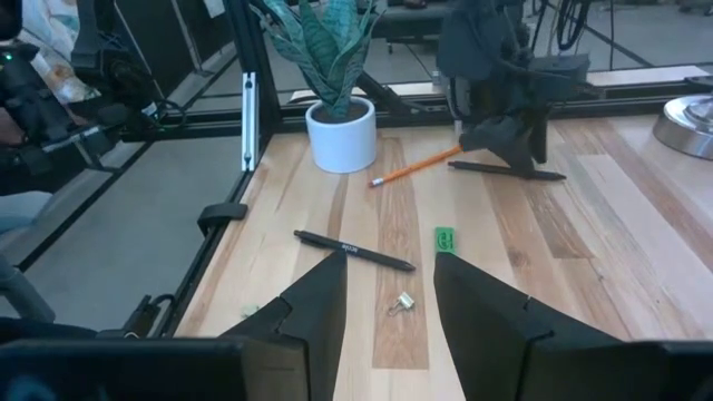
Is a rightward move in the image the correct choice for getting from the green eraser at (443,232) to the black pen at (310,238)? Answer: No
Sweeping the black pen at (310,238) closer to the green eraser at (443,232): fingers go on which side of the black pen at (310,238), right or left, in the camera view? Answer: Left
